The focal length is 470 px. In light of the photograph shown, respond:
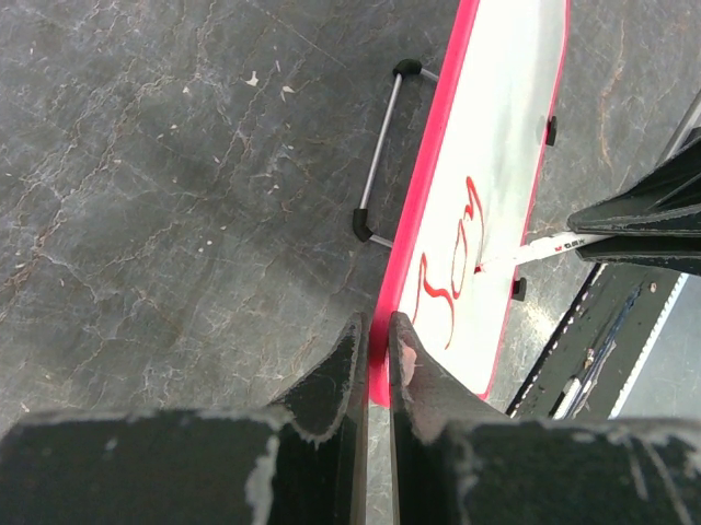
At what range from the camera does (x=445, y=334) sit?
21.6 cm

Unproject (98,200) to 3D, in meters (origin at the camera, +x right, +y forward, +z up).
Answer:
(-0.150, 0.292, 0.037)

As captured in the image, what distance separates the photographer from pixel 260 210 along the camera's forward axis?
1.096 feet

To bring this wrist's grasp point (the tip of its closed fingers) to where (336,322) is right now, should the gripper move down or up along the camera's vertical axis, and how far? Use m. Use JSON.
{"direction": "down", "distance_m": 0.025}

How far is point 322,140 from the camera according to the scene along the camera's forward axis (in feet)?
1.169

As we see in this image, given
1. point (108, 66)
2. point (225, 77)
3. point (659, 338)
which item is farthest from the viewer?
point (659, 338)

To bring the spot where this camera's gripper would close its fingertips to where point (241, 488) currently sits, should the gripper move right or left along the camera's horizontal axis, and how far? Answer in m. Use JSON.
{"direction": "left", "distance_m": 0.016}

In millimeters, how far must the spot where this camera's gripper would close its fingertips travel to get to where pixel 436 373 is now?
56

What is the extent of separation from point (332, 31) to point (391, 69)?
0.182ft

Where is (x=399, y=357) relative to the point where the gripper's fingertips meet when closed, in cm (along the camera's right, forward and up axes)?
(0.2, -4.5, -0.2)

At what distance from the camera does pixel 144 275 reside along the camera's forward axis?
0.990 ft

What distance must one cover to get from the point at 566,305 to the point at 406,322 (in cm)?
39.3

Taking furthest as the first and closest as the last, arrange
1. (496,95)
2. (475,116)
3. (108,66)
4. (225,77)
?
(225,77) → (108,66) → (496,95) → (475,116)

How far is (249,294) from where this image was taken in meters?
0.329

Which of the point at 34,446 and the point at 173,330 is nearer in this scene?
the point at 34,446

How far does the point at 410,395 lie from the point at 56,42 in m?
0.312

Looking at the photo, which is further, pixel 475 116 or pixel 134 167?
pixel 134 167

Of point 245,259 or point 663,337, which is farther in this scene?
point 663,337

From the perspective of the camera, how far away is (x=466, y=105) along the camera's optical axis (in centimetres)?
17.4

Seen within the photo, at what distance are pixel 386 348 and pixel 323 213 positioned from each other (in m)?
0.252

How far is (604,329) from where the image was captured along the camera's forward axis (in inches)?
19.12

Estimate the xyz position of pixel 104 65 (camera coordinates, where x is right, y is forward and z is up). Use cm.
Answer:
(-14.8, 29.7, 12.0)

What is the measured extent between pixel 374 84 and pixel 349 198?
3.76 inches

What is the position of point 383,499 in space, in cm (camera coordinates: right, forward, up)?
(2.7, 36.8, -18.6)

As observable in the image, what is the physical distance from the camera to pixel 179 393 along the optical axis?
0.308 meters

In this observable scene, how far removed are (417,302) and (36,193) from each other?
9.33 inches

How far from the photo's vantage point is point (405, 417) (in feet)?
0.234
